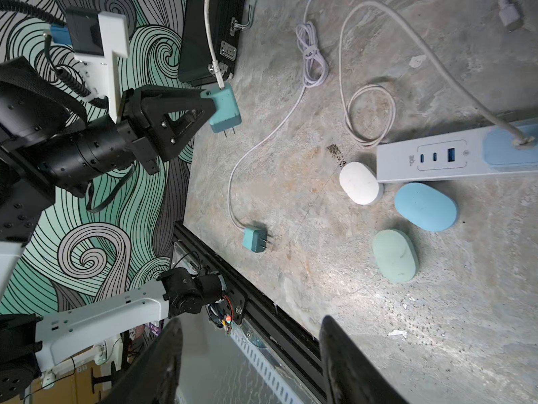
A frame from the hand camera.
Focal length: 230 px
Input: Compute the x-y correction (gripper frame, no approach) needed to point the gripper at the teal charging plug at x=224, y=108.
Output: Left: 0.028 meters, then up: 0.057 meters
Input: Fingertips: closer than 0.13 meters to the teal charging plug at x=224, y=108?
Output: Nope
